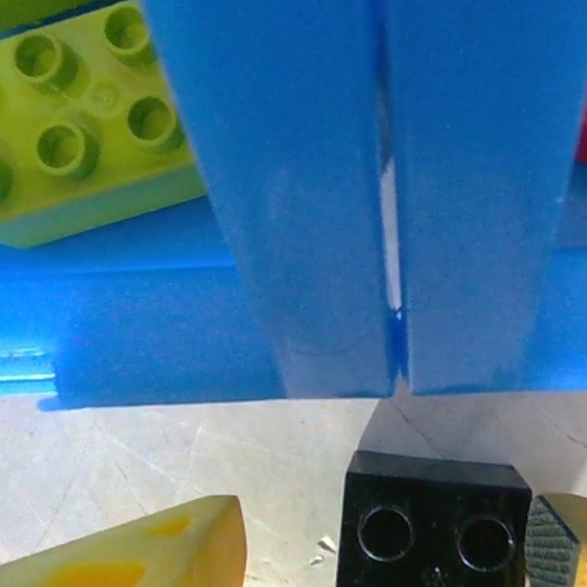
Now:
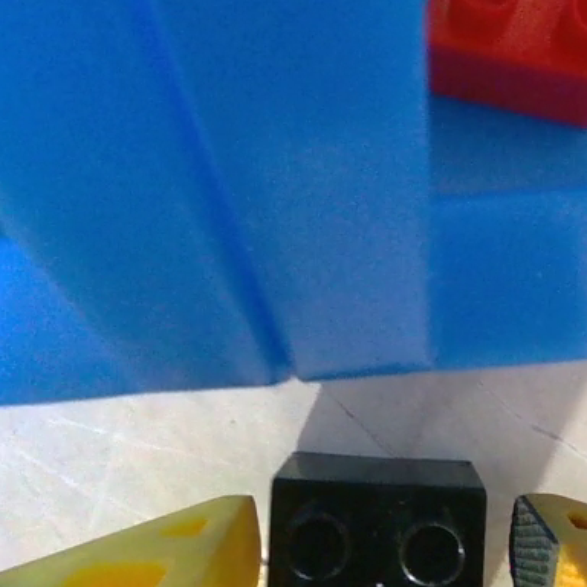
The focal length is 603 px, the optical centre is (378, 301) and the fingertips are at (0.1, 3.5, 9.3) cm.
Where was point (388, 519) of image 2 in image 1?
[446, 512]
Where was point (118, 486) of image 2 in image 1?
[198, 473]
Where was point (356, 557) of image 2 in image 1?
[418, 543]
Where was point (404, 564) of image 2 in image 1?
[460, 551]
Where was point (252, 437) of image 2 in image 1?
[320, 436]
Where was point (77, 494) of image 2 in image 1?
[162, 478]
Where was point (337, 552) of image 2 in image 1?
[402, 538]
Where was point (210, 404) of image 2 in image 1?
[284, 406]
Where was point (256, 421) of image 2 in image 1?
[323, 421]
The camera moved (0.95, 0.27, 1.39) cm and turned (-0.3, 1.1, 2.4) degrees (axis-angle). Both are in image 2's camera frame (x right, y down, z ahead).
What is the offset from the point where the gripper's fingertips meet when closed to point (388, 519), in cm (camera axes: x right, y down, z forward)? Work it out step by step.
Match in image 1: (446, 512)
Lens distortion: small
With the camera's turn undone = (446, 512) rotated by (0.3, -1.1, -2.4) degrees = (443, 505)
Shift in x = 443 − 388 = 55 px
Pixels from centre = 443 − 378 = 65 px
Depth = (focal length × move right − pixels from centre × move ahead) ÷ shift = (603 × 0.95 − 65 × 1.39) ÷ 55 = (572.85 − 90.35) ÷ 55 = 482.5 ÷ 55 = 8.8 cm
Right of the camera = (x − centre x) × depth ÷ focal length = (388 − 378) × 8.8 ÷ 603 = 0.1 cm
Down from the camera = (y − centre y) × depth ÷ focal length = (519 − 301) × 8.8 ÷ 603 = 3.2 cm
From the fingertips = (right, down, depth) − fingertips = (0.1, 3.2, 8.8) − (0.1, 3.5, 9.3) = (0.0, -0.3, -0.5) cm
Would the fingertips close on that exact spot? yes
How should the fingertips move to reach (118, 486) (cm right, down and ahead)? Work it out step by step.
Match in image 1: (198, 473)
Lens distortion: small
With the camera's turn undone = (198, 473) rotated by (0.3, -1.1, -2.4) degrees = (193, 478)
Shift in x = 193 − 118 = 75 px
Pixels from centre = 193 − 378 = -185 px
Depth = (focal length × move right − pixels from centre × move ahead) ÷ shift = (603 × 0.95 − (-185) × 1.39) ÷ 75 = (572.85 − (-257.15)) ÷ 75 = 830 ÷ 75 = 11.1 cm
Right of the camera = (x − centre x) × depth ÷ focal length = (118 − 378) × 11.1 ÷ 603 = -4.8 cm
Down from the camera = (y − centre y) × depth ÷ focal length = (486 − 301) × 11.1 ÷ 603 = 3.4 cm
From the fingertips = (right, down, depth) − fingertips = (-4.8, 3.4, 11.1) − (0.1, 3.5, 9.3) = (-4.9, -0.1, 1.8) cm
Would the fingertips close on that exact spot? no
